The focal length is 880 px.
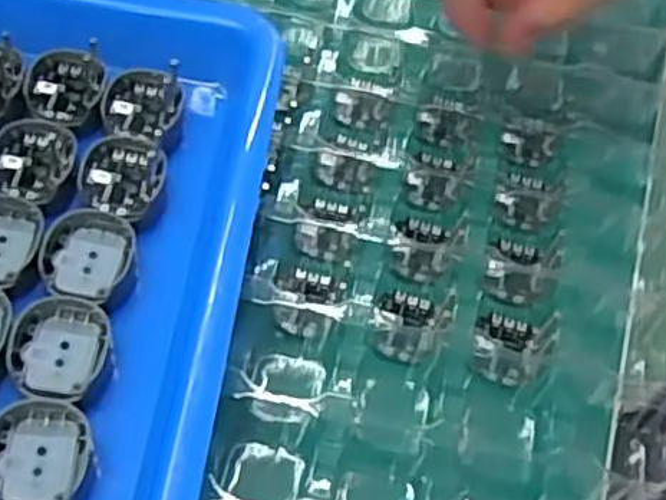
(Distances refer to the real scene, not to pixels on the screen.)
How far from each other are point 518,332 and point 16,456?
15.8 centimetres

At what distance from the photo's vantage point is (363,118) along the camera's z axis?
330 millimetres

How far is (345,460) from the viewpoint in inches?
9.99

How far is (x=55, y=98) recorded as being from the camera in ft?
0.901

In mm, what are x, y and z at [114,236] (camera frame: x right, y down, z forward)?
(-63, -4, 249)

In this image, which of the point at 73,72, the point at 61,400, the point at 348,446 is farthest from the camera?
the point at 73,72

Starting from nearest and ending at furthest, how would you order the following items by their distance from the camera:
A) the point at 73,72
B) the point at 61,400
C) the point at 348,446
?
the point at 61,400 → the point at 348,446 → the point at 73,72

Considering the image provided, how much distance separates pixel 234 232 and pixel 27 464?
9.3 cm

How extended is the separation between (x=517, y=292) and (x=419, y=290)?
3.3cm

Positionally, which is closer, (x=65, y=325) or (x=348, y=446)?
(x=65, y=325)

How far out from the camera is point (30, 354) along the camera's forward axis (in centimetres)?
22.4

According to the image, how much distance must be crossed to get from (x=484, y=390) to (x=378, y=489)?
4.6cm

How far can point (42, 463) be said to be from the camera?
0.687 ft

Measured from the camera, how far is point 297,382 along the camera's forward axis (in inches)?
10.84

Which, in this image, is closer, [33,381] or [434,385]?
[33,381]

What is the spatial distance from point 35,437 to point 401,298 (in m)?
0.125

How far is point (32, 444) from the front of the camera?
0.211 metres

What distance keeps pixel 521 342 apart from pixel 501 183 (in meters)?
0.065

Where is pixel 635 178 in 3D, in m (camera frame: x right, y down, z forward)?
(0.109, -0.026, 0.324)

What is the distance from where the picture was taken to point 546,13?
0.291 metres

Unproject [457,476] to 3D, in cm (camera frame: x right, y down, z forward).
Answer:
(3.5, 6.5, 25.5)

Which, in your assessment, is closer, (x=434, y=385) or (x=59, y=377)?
(x=59, y=377)

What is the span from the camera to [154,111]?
0.277m
